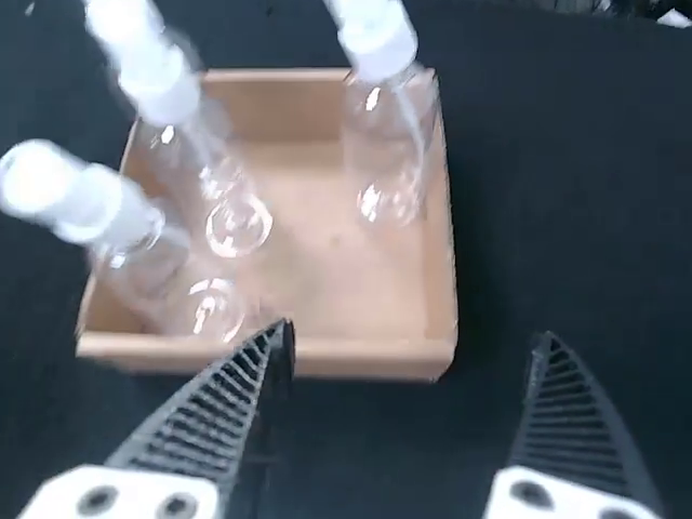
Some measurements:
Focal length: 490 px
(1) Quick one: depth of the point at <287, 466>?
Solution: 22.8cm.
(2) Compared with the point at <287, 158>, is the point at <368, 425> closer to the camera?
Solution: Yes.
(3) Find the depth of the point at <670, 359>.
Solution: 23.3cm.
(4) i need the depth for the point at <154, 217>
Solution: 17.5cm.
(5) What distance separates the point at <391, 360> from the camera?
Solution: 19.9cm.
